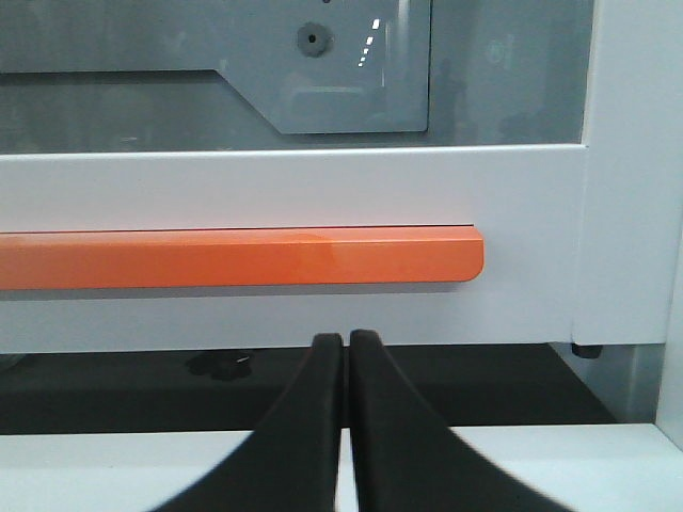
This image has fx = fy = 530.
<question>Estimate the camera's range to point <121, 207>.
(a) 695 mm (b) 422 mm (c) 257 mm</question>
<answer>c</answer>
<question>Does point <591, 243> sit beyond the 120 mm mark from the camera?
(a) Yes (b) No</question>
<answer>a</answer>
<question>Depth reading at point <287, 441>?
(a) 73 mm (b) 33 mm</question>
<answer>a</answer>
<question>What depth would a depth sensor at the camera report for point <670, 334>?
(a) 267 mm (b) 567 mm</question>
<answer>a</answer>
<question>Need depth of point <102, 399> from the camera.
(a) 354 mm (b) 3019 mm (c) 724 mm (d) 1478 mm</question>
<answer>a</answer>
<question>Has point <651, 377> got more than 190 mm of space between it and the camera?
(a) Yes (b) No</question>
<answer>a</answer>
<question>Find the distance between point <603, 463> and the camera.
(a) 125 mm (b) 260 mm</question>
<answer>b</answer>
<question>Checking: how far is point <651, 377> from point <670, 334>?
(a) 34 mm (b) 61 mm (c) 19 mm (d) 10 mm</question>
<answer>a</answer>
